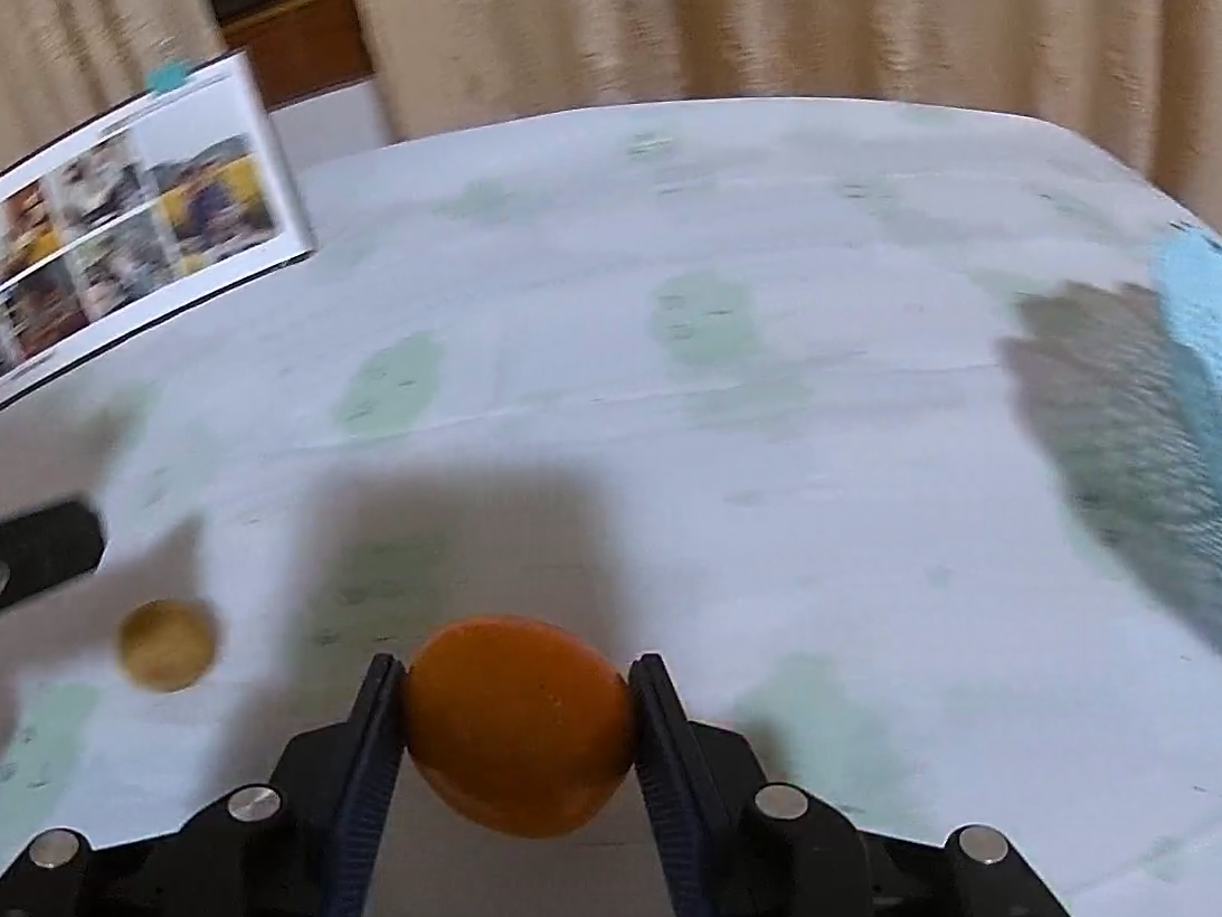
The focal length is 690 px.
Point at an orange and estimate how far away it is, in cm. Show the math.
Location: (515, 710)
Endpoints: (407, 726), (631, 726)
Apparent size = 631 − 407 = 224 px
True size ≈ 3.6 cm
Distance = focal length × true size ÷ apparent size = 690 × 3.6 ÷ 224 = 11.1 cm
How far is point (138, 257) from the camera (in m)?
0.365
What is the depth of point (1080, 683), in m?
0.119
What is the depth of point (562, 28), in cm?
51.8
